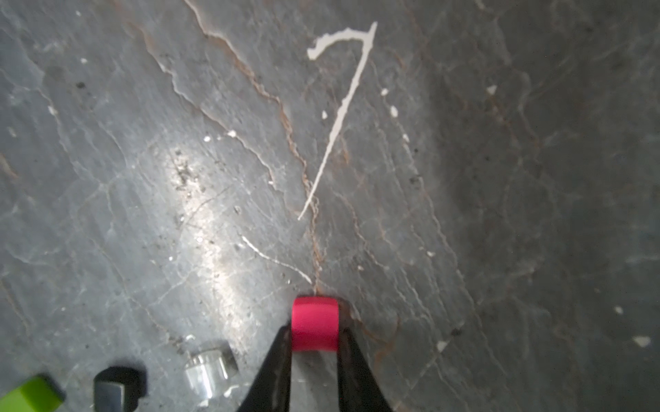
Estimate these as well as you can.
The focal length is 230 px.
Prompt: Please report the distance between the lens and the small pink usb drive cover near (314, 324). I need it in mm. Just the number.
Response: 88

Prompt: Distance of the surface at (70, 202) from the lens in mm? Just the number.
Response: 93

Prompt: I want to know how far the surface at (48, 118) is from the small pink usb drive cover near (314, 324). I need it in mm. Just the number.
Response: 125

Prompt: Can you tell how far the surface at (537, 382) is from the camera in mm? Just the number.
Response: 96

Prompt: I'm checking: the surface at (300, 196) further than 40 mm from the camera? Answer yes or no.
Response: Yes

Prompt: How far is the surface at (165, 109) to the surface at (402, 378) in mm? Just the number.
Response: 138

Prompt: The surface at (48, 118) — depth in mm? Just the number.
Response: 88

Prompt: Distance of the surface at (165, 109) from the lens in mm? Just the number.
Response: 86

